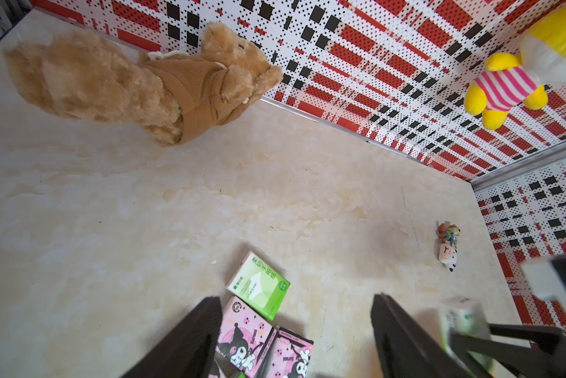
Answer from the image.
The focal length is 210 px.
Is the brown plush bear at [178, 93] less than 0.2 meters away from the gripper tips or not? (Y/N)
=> N
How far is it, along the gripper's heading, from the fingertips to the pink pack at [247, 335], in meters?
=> The forward offset of the pink pack at [247, 335] from the gripper's fingertips along the gripper's pointing direction is 0.092 meters.
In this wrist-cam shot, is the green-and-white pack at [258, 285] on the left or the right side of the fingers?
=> To grasp the green-and-white pack at [258, 285], the jaws have to slide left.
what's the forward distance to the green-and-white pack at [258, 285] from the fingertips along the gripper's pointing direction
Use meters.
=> To be level with the green-and-white pack at [258, 285], the gripper must still advance 0.136 meters.
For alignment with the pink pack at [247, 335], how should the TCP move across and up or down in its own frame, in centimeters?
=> To line the gripper up with the pink pack at [247, 335] in its own frame, it should move 5.8 centimeters left and 18.0 centimeters down.
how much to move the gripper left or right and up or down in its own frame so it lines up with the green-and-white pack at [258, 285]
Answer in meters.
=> The alignment correction needed for the green-and-white pack at [258, 285] in the gripper's own frame is 0.050 meters left and 0.152 meters down.
